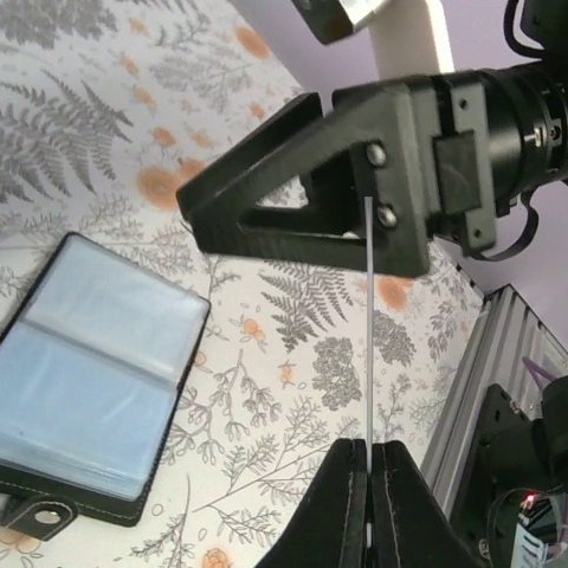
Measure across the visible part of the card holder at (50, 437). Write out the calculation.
Real size ~ 16.0 cm
Edges: (4, 525), (165, 281)
Apparent size = sqrt((165 - 4)**2 + (525 - 281)**2) = 292 px
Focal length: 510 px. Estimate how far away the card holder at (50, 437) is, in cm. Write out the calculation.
Depth = focal length * real size / apparent size = 510 * 16.0 / 292 = 27.9 cm
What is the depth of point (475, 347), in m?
0.612
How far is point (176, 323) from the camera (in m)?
0.333
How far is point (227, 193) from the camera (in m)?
0.165
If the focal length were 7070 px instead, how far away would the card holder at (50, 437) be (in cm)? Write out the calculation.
Depth = focal length * real size / apparent size = 7070 * 16.0 / 292 = 387.4 cm
